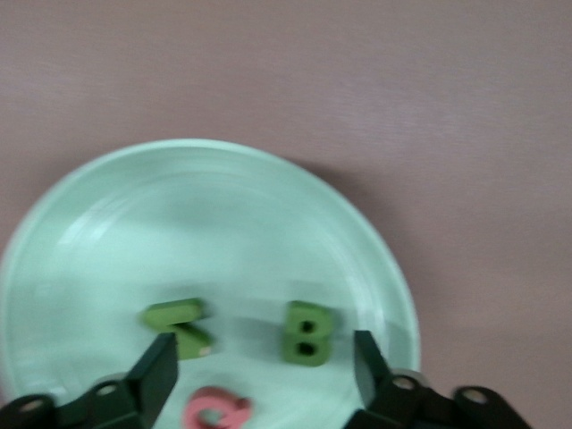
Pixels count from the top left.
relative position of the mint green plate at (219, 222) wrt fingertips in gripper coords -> Left: 2.3 centimetres / up: 5.5 centimetres / forward: 1.2 centimetres.
